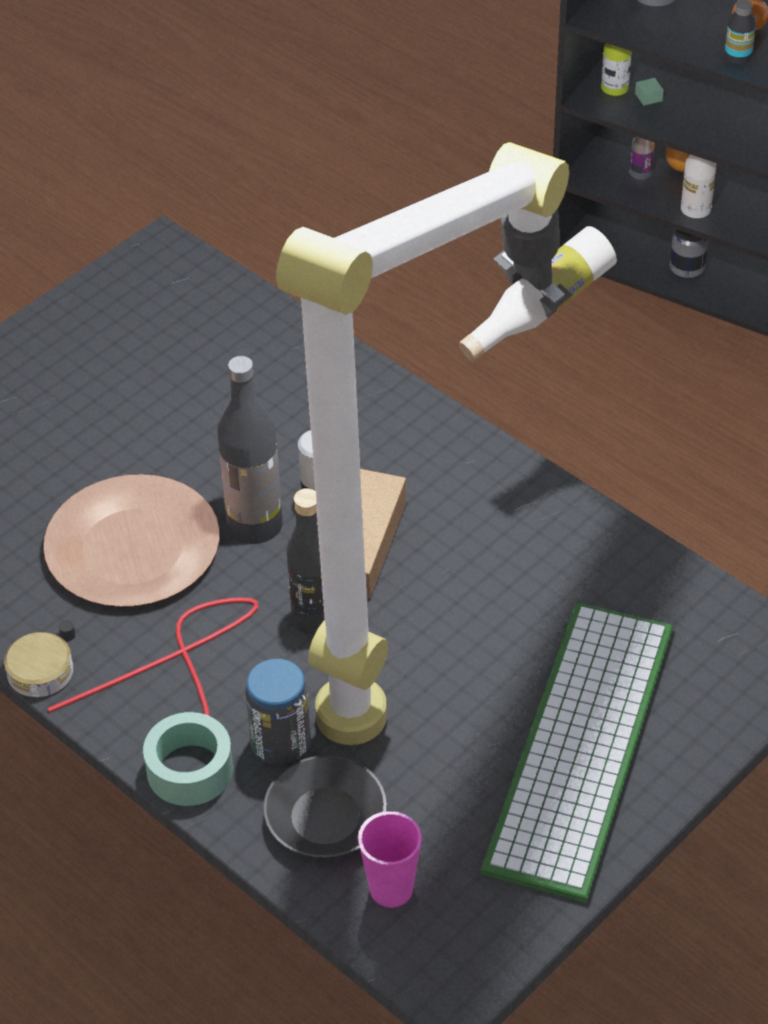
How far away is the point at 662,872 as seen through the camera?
11.385 ft

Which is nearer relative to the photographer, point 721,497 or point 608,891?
point 608,891

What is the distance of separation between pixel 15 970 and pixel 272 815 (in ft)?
2.891

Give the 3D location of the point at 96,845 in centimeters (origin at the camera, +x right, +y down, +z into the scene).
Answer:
(-45.8, 53.1, 352.3)

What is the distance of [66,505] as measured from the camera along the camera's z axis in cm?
302.8

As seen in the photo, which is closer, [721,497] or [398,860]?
[398,860]

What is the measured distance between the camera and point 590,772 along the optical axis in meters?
2.715

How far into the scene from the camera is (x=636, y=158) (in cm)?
426.8

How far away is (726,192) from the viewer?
427.0 centimetres

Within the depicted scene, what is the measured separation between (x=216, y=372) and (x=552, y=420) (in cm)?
107.5

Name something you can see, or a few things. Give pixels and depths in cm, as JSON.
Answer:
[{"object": "cup", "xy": [390, 856], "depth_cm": 262.1}, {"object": "bottle", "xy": [526, 297], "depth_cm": 279.2}]

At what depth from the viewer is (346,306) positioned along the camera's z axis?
2218 millimetres

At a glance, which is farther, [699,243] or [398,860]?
[699,243]

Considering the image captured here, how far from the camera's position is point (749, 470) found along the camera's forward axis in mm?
4046

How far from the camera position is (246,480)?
9.531 feet

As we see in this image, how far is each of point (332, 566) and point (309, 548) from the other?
0.240 m

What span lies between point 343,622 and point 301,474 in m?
0.404

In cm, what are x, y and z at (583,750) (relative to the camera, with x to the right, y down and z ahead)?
(24.7, 29.5, 273.7)
